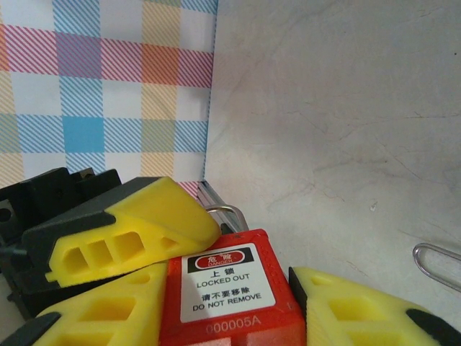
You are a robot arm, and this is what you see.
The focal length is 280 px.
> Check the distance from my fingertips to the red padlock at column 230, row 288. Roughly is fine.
1 centimeter
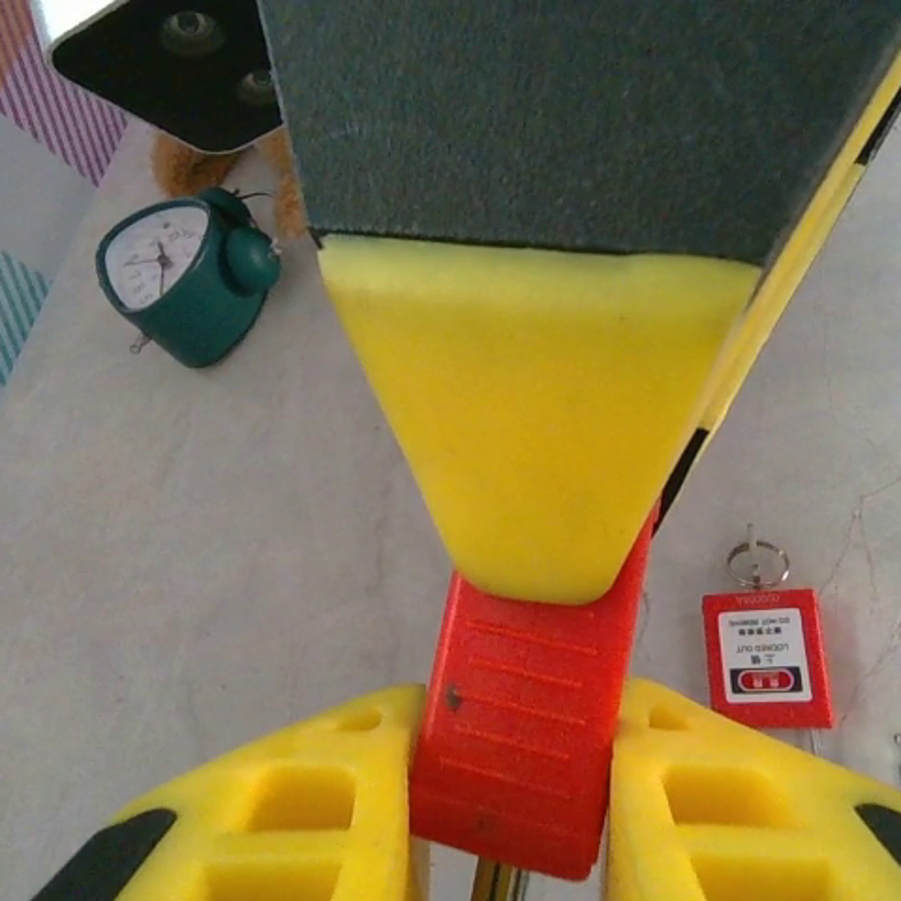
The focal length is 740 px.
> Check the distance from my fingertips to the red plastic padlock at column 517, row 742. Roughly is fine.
2 centimeters
